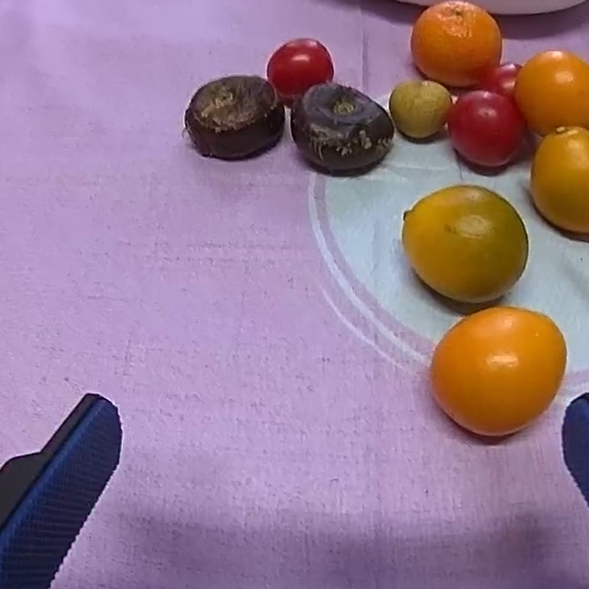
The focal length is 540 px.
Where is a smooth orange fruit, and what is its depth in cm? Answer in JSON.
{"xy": [497, 367], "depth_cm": 13.4}
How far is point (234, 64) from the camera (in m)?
0.267
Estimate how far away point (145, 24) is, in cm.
29.4
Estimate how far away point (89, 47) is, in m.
0.279
